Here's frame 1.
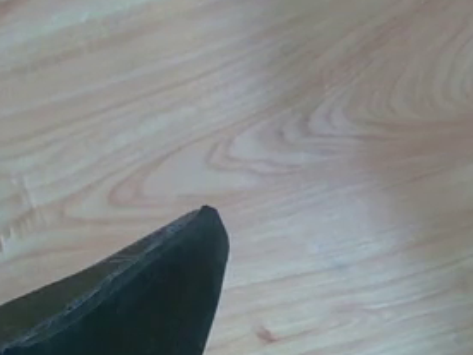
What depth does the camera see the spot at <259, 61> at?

11.7 inches

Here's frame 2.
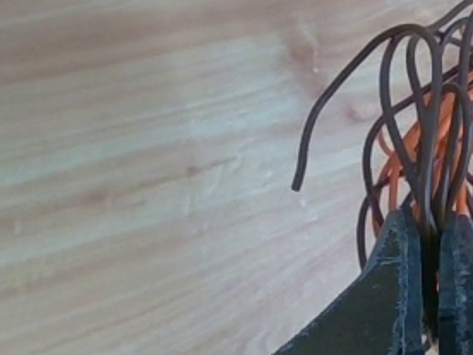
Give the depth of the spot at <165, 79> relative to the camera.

12.3 inches

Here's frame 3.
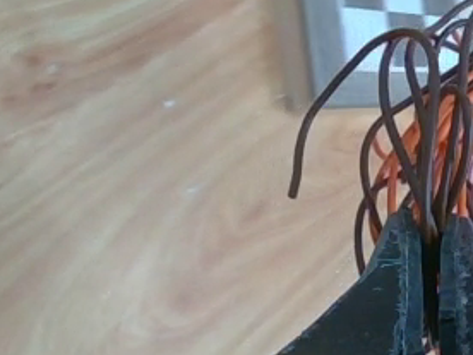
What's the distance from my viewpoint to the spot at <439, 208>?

5.4 inches

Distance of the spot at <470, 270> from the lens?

4.2 inches

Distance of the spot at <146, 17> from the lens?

13.8 inches

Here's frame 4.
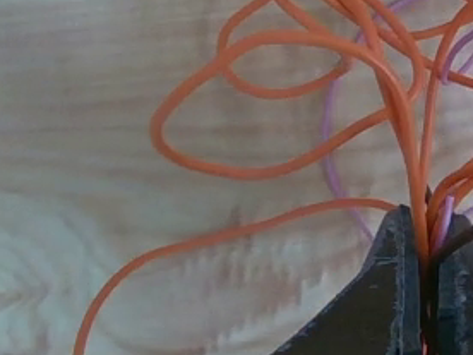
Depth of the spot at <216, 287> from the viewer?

7.0 inches

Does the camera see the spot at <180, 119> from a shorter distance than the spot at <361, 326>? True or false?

False

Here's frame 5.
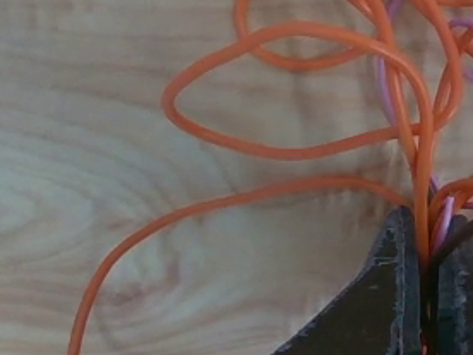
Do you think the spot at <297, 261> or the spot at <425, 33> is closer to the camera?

The spot at <425, 33>

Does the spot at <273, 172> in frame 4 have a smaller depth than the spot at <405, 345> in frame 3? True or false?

False

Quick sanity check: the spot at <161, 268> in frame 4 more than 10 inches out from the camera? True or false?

False

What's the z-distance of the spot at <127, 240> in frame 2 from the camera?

12.3 inches

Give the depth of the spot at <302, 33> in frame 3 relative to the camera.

14.5 inches

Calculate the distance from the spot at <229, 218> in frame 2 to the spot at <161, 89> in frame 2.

2.3 inches

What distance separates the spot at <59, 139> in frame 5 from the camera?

5.8 inches

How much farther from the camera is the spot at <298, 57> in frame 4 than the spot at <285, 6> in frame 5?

1.1 inches

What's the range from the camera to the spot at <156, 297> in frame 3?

13.3 inches

